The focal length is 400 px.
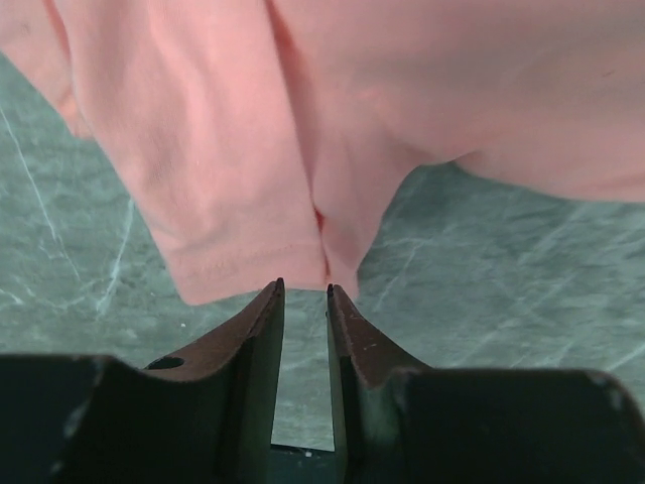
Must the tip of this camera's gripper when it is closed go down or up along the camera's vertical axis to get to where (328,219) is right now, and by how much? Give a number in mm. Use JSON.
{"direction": "up", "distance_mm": 29}

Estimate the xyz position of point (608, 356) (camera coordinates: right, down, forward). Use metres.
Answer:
(0.172, 0.067, 0.234)

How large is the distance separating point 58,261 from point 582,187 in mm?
256

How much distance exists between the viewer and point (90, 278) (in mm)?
212

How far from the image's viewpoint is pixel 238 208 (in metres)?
0.157

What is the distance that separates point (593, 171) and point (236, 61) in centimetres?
15.3

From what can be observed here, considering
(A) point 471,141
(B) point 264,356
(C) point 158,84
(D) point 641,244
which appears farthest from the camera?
(D) point 641,244

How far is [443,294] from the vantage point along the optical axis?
0.692 ft

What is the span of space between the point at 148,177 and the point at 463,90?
118mm

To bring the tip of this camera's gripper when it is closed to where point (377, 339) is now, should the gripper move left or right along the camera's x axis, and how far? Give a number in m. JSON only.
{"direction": "right", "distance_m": 0.019}

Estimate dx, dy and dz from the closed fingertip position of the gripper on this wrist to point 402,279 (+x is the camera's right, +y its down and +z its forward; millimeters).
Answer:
(48, 1, 57)

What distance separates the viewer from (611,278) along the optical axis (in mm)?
201

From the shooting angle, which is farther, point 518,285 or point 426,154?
point 518,285

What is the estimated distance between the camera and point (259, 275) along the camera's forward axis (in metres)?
0.192

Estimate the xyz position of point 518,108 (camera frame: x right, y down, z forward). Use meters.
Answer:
(0.078, -0.054, 0.154)

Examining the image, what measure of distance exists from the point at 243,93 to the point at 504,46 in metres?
0.091

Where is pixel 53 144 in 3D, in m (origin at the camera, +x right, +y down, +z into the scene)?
(-0.116, -0.043, 0.170)

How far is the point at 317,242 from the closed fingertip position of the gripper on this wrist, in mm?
36

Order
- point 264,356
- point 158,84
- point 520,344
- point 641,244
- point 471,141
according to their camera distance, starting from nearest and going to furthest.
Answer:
1. point 264,356
2. point 158,84
3. point 471,141
4. point 641,244
5. point 520,344

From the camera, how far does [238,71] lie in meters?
0.126

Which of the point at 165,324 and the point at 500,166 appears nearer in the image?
the point at 500,166

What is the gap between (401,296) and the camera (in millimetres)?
213

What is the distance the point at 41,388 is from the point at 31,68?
0.548 ft

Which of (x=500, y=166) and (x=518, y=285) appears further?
(x=518, y=285)

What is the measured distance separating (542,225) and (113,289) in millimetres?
224

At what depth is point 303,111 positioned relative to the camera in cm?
14.2

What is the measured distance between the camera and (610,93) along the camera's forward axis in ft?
0.495
